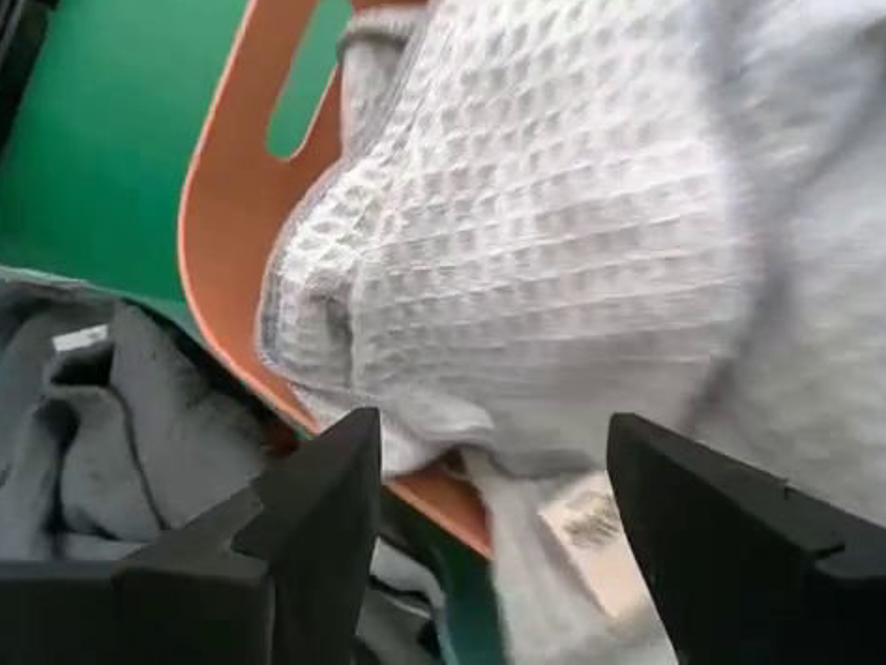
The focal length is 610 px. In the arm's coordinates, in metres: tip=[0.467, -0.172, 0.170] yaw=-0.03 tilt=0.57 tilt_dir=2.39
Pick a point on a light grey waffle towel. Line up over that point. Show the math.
Light grey waffle towel: pixel (504, 308)
Where the gripper would land: (554, 413)
Gap right in the picture ~ -0.008 m
Gap up in the picture ~ 0.024 m
Picture right, in the arm's axes = (cos(yaw), sin(yaw)) = (cos(-0.03), sin(-0.03)) = (1.000, -0.030)
Picture up, in the arm's axes = (-sin(yaw), cos(yaw)) = (0.030, 1.000)
Move = gap right * picture right + gap up * picture up = -0.008 * (1.000, -0.030) + 0.024 * (0.030, 1.000) = (-0.007, 0.024) m
Target = tip + move = (0.467, -0.172) + (-0.007, 0.024) = (0.460, -0.148) m
Length of the move = sqrt((-0.007)**2 + 0.024**2) = 0.025 m
Lined up to begin with (within 0.02 m)? 0.025 >= 0.02, so no
